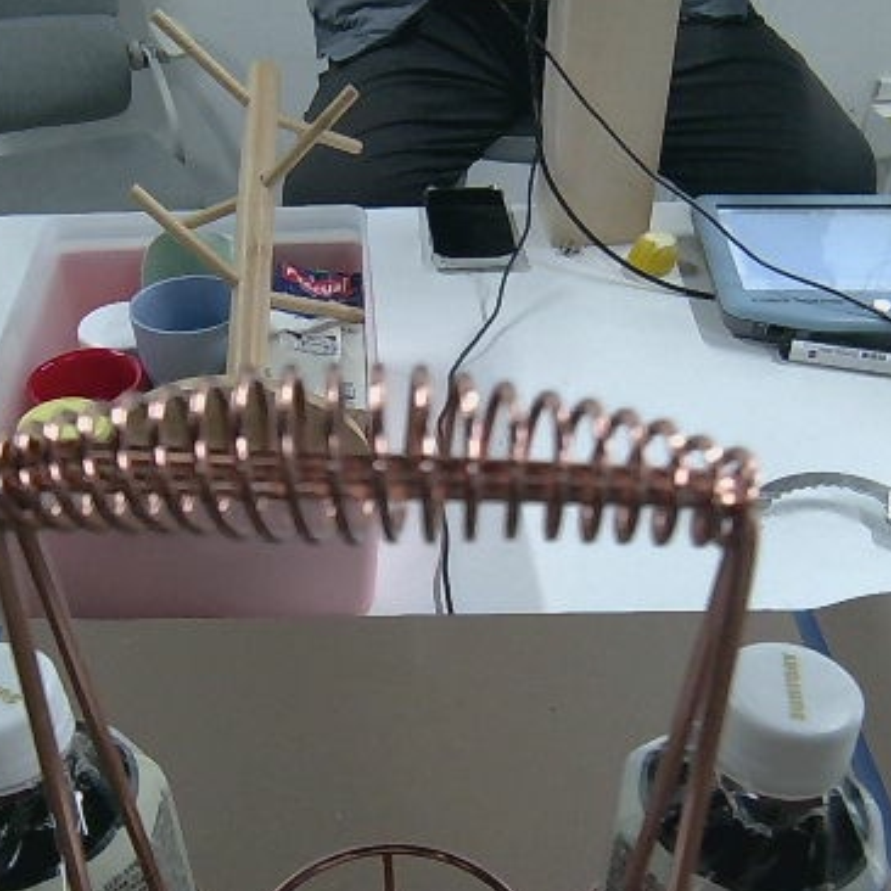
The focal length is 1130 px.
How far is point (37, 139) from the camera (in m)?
2.106
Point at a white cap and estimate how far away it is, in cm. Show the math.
Position in the image: (794, 709)
Endpoints: (777, 797), (807, 652)
Apparent size = sqrt((807 - 777)^2 + (797 - 652)^2) = 148 px
Real size: about 3.2 cm
Depth = focal length * real size / apparent size = 1130 * 3.2 / 148 = 24.4 cm
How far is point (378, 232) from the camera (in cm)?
110.2
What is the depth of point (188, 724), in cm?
51.2
